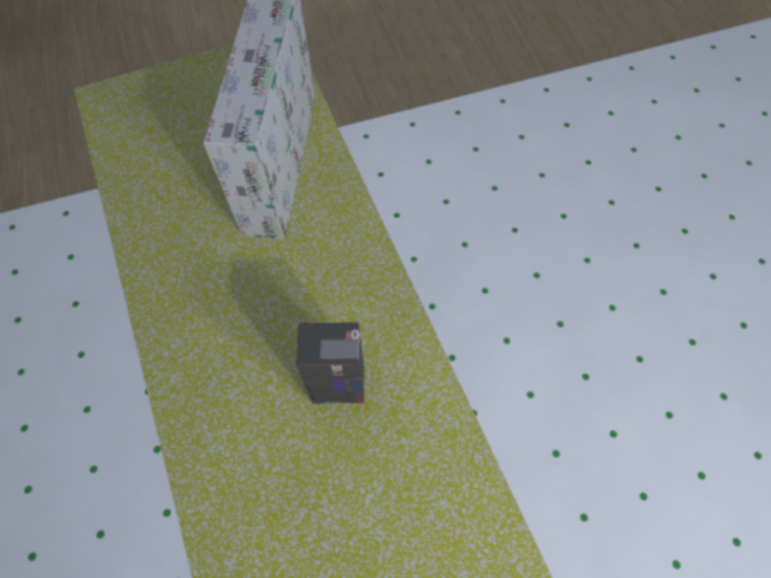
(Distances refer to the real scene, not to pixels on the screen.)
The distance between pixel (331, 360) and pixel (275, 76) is 20.9 cm.
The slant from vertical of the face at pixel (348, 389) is 0 deg.
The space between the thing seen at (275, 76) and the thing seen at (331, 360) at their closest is 11.7 cm.
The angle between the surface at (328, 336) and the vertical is 90 deg.
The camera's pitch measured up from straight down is 26 deg.
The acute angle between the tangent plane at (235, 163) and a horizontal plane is 90 deg.
